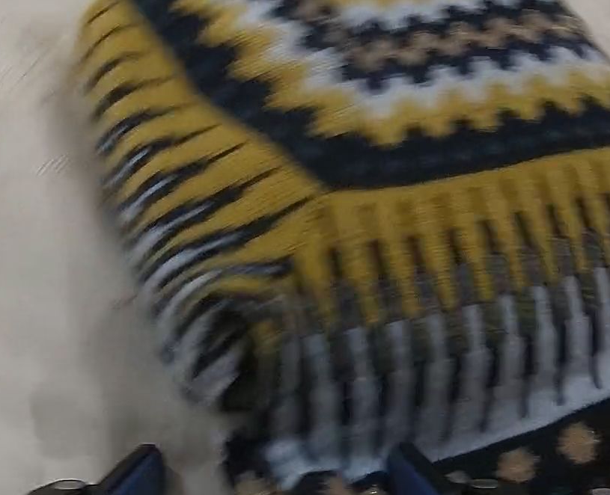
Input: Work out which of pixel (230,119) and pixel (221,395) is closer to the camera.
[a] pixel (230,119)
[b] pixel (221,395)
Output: b
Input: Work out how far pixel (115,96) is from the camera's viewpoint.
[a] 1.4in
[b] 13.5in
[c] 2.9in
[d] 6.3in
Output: d
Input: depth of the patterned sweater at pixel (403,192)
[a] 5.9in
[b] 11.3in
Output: a
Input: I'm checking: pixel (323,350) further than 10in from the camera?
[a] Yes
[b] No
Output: b
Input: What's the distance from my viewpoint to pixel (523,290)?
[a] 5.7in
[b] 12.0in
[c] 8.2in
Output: a
